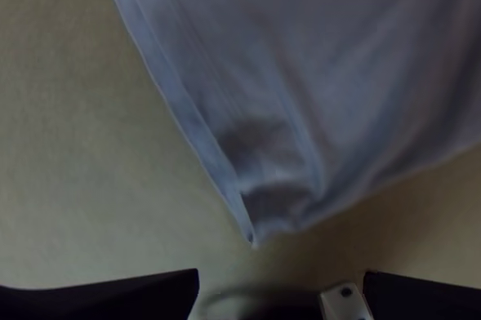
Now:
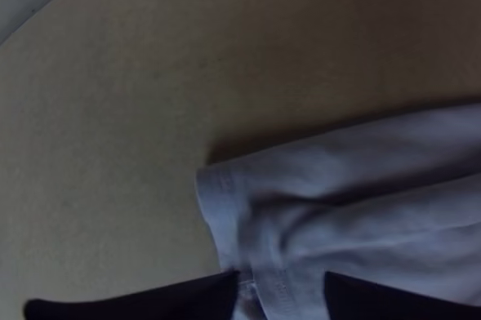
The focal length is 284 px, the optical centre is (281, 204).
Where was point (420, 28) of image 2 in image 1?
out of view
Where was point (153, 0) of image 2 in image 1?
out of view
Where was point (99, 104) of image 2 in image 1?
out of view
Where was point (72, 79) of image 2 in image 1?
out of view
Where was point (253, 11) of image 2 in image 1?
out of view
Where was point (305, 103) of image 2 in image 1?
out of view
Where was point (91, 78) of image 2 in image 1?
out of view
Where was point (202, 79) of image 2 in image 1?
out of view
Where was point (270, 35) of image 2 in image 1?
out of view
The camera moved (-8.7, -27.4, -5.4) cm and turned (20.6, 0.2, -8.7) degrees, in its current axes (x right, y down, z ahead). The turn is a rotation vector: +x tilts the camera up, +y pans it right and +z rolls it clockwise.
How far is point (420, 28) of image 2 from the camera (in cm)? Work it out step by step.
Match in image 1: out of view, so can't triangulate
Estimated depth ≈ 17.0 cm
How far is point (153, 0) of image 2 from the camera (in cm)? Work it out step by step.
Match in image 1: out of view, so can't triangulate
Estimated depth ≈ 15.1 cm
